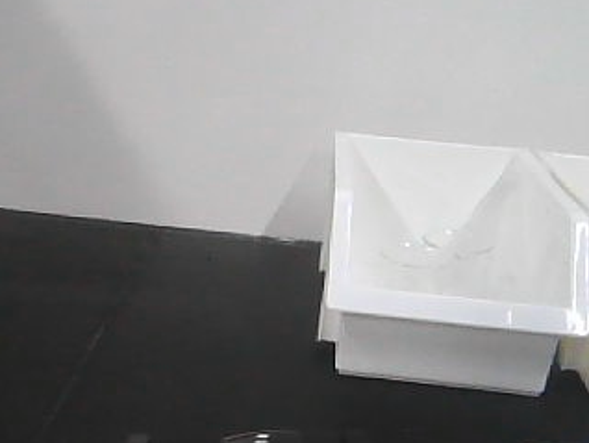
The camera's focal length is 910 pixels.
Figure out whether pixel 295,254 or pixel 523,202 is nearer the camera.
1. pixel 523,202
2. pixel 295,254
1
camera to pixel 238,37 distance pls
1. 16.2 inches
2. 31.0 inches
2
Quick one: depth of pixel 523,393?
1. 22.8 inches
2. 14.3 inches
1
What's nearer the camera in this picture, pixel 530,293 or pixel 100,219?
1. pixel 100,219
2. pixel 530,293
2
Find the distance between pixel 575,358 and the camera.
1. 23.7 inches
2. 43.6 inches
1
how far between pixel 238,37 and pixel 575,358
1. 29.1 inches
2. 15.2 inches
2
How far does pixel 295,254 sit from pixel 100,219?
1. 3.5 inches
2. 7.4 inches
2
